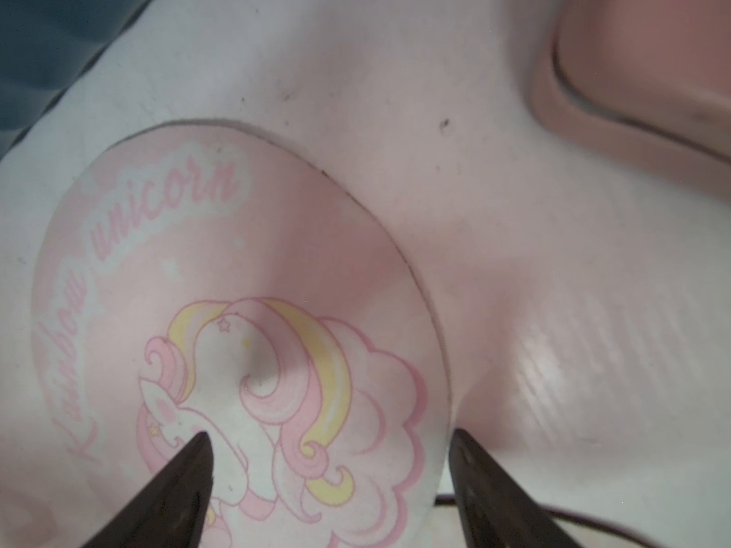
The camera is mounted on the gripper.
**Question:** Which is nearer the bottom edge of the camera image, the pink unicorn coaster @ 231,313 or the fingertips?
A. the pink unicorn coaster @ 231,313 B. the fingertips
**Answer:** B. the fingertips

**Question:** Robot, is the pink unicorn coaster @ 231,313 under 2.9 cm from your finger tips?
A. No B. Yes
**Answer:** A. No

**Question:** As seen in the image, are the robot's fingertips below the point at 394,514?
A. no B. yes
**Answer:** A. no

